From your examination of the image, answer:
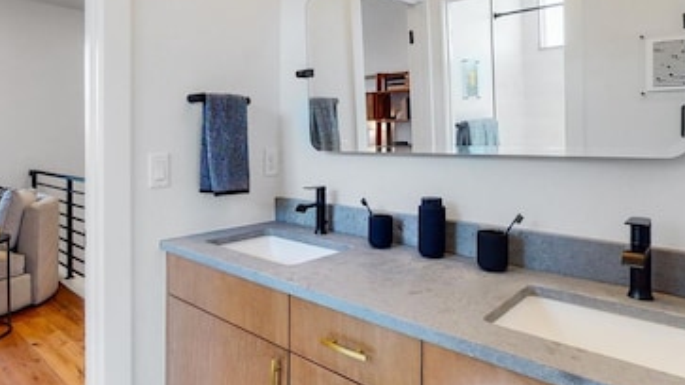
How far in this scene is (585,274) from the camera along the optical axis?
126 cm

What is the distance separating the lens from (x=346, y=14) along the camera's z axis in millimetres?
1706

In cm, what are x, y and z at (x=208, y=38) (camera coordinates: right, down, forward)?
(-52, -60, 167)

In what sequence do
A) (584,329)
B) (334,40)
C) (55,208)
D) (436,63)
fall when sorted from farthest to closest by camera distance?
(55,208) > (334,40) > (436,63) > (584,329)

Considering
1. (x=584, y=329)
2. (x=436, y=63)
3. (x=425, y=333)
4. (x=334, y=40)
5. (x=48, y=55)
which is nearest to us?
(x=425, y=333)

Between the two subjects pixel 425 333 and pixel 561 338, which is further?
pixel 561 338

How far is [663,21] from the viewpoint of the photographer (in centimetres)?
108

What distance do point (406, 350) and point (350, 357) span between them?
0.16 metres

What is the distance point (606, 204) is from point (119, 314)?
1.49 m

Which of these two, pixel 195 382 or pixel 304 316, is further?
pixel 195 382

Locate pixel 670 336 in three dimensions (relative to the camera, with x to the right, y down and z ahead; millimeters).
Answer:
(686, 294, 1045)

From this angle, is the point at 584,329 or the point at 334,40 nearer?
the point at 584,329

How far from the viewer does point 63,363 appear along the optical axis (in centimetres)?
253

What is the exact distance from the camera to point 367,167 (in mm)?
1742

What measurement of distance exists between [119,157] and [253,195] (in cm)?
60

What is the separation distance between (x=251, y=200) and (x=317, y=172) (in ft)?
0.99

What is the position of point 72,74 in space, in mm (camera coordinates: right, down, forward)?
(-2811, -1231, 4441)

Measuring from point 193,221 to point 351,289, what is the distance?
0.82 m

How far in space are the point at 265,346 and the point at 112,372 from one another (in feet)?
1.98

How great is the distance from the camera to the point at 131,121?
1464 millimetres

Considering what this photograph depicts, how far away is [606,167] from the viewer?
123 cm

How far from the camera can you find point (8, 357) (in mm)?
2550

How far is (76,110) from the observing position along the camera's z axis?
450cm
